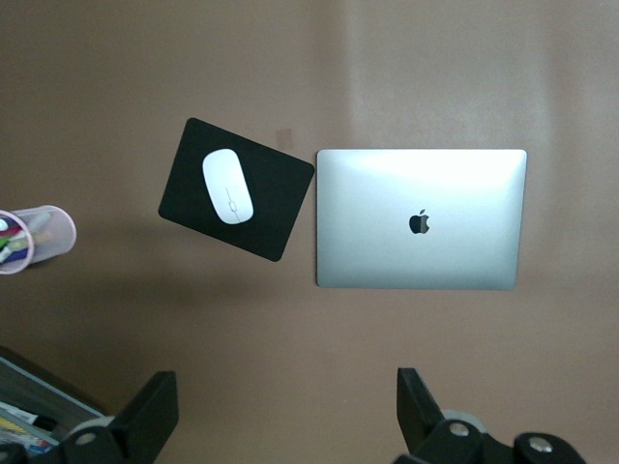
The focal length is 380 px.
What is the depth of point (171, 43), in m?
0.54
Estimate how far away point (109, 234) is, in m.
0.60
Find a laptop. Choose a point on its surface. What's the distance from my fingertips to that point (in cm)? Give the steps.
Where the fingertips would meet: pixel (289, 377), depth ~ 16.4 cm
Laptop: pixel (409, 217), depth ~ 55.9 cm
Forward = object depth - fingertip depth = 55.9 - 16.4 = 39.5 cm
Right of the fingertips ~ 15.5 cm
Down from the fingertips ~ -8.9 cm
Total distance = sqrt(forward**2 + right**2 + down**2) = sqrt(39.5**2 + 15.5**2 + (-8.9)**2) = 43.4 cm
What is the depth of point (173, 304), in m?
0.61
